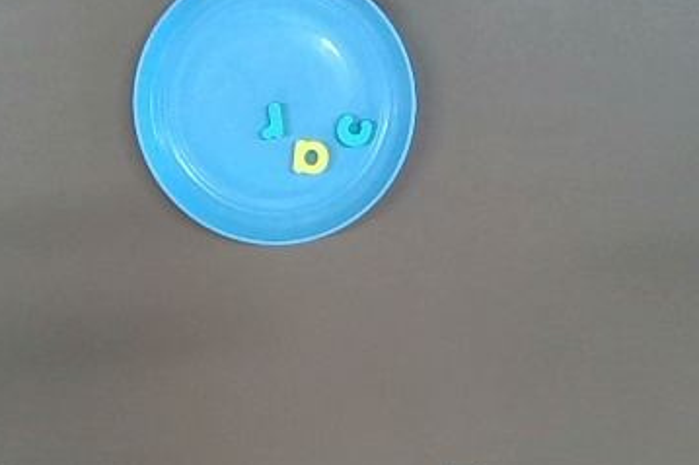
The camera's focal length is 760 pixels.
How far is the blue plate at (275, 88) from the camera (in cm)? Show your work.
Actual span ≈ 19.7 cm
Opposite edges: (148, 165), (399, 40)
Span in the image = √((399 - 148)² + (165 - 40)²) = 280 px
Depth = focal length · actual span / span in the image = 760 · 19.7 / 280 = 53.5 cm
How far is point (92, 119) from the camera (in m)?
0.557
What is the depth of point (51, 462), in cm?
61.0
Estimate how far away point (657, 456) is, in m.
0.591
